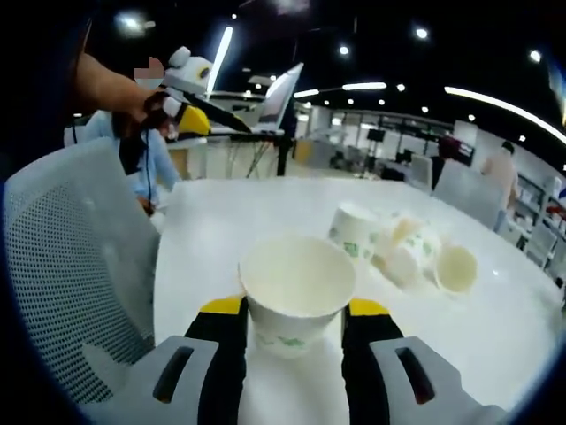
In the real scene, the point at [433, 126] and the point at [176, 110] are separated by six hundred twenty-one centimetres, point to point.
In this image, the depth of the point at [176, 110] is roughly eighteen centimetres.
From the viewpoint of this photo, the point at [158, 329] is eleven centimetres away.
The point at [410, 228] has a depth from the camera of twenty-three centimetres.
